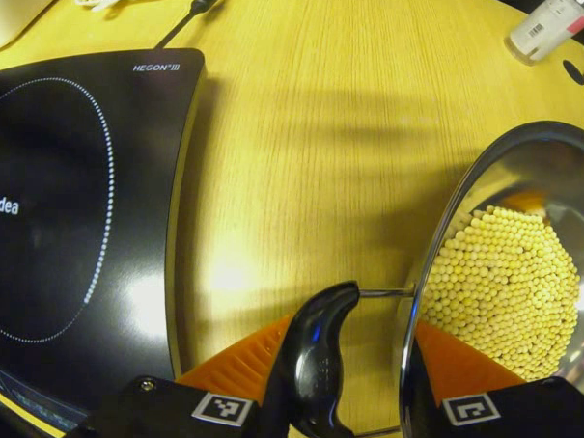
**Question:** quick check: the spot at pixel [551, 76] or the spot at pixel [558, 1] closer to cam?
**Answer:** The spot at pixel [558, 1] is nearer the lens.

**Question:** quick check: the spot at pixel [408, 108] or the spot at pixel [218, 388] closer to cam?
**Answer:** The spot at pixel [218, 388] is nearer the lens.

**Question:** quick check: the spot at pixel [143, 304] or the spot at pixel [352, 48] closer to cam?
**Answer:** The spot at pixel [143, 304] is nearer the lens.

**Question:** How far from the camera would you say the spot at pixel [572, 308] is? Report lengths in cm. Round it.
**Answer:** 16 cm from the camera.

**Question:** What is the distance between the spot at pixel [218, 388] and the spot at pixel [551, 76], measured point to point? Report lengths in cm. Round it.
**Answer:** 51 cm or so.

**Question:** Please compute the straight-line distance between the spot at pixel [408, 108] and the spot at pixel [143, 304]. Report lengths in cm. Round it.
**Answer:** They're about 25 cm apart.

